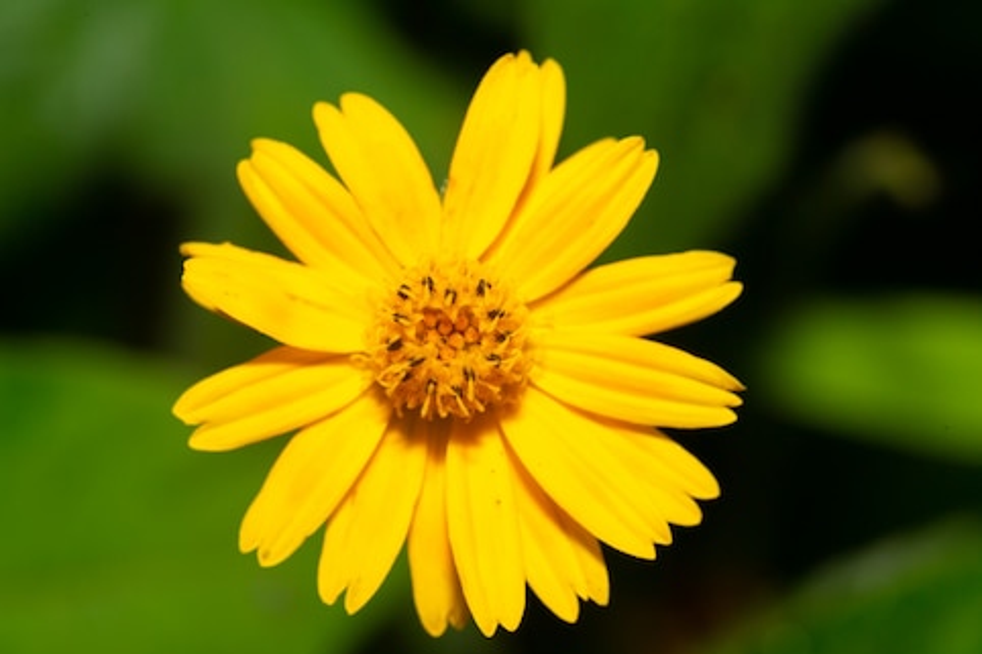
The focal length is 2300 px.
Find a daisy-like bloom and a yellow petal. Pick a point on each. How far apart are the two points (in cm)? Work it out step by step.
Daisy-like bloom: pixel (463, 359), depth: about 11.3 cm
Yellow petal: pixel (485, 524), depth: about 10.6 cm
Gap in the image plane: about 0.8 cm
Depth gap = 11.3 - 10.6 = 0.7 cm
Distance = sqrt(gap in the image plane^2 + depth gap^2) = sqrt(0.8^2 + 0.7^2) = 1.1 cm
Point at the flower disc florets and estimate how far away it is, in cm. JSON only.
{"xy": [449, 343], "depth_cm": 11.3}
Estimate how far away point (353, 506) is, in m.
0.107
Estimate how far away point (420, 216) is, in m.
0.112
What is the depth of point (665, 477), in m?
0.106
